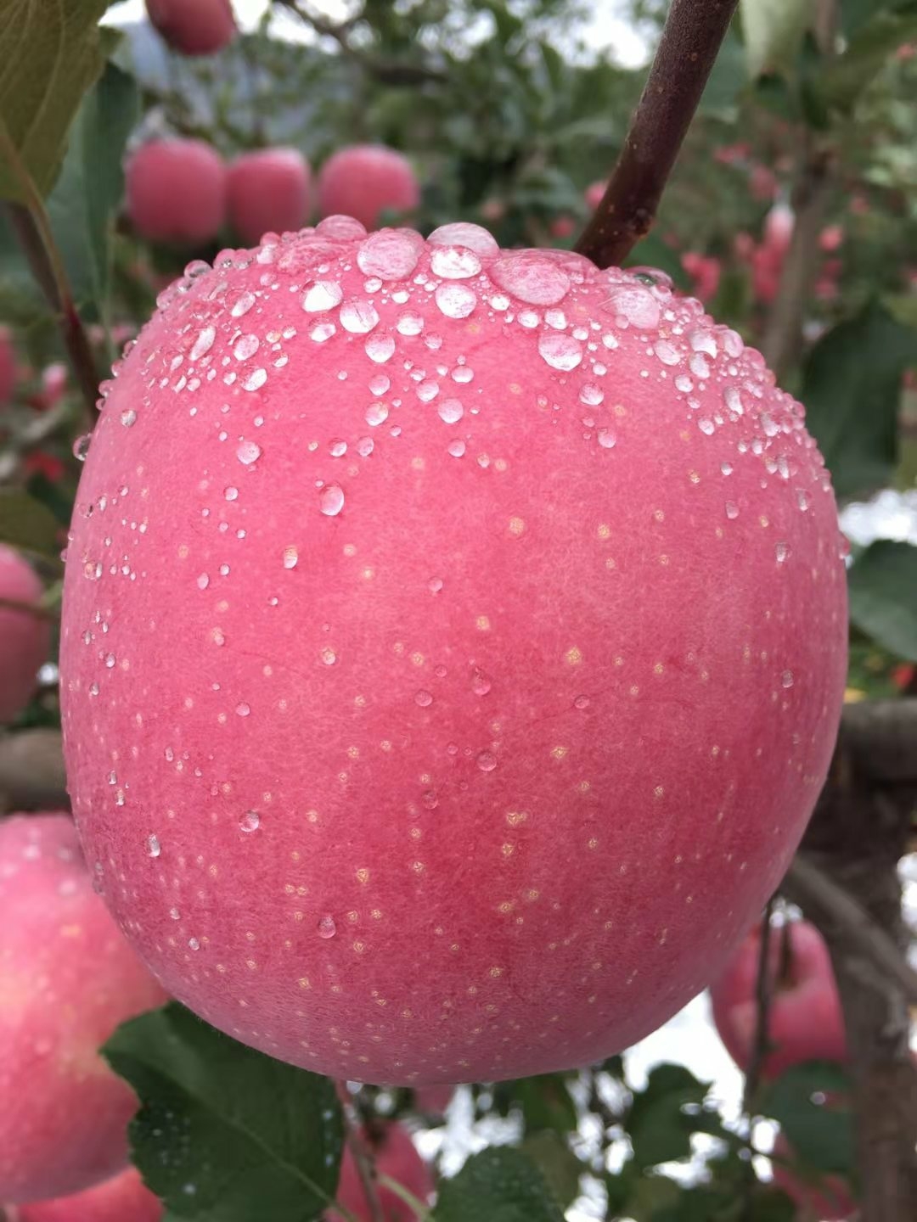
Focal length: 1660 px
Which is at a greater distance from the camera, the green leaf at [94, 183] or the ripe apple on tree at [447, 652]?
green leaf
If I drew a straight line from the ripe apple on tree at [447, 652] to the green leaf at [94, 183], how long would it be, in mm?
119
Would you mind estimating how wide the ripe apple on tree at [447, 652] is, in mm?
84
